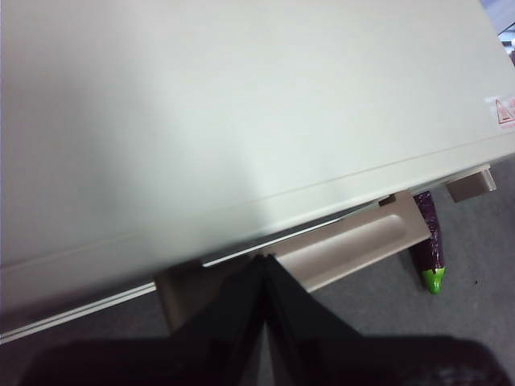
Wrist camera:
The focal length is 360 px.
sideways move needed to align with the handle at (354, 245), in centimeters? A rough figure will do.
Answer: right 4
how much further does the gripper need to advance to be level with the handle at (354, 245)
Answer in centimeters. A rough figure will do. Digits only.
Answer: 4
